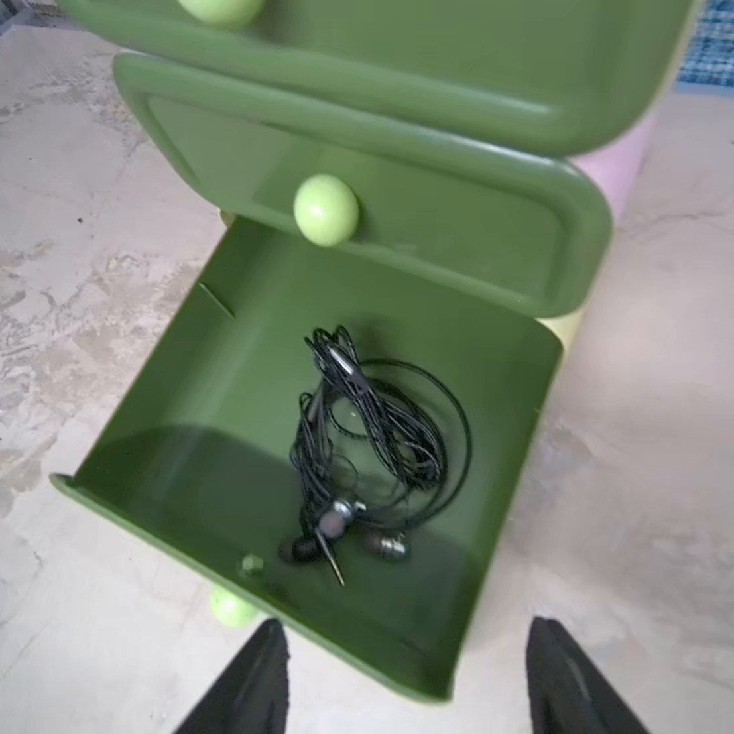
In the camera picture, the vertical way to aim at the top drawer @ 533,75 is up.
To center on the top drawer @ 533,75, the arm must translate right.
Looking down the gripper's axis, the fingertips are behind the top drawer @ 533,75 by 0.057 m.
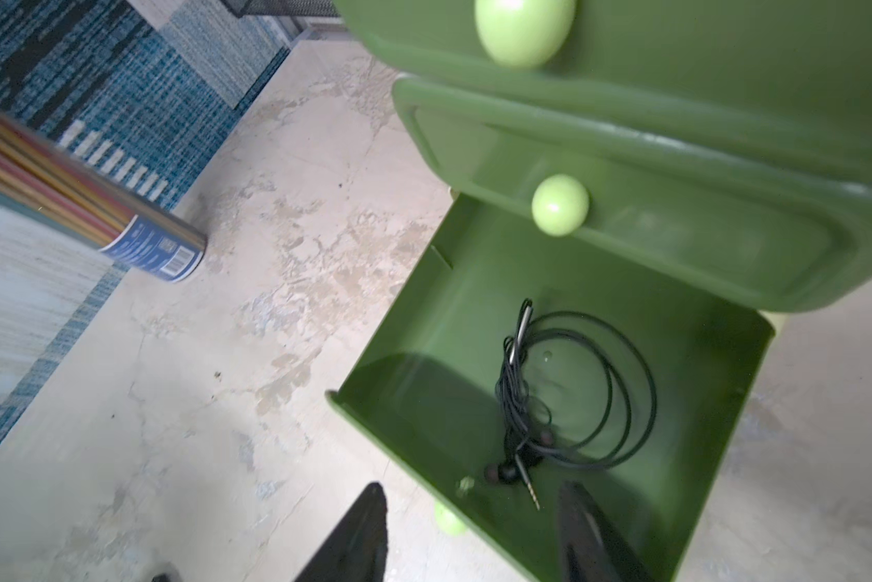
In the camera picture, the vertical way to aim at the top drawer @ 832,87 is up.
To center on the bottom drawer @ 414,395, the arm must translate left.
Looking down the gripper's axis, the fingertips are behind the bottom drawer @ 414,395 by 0.142 m.
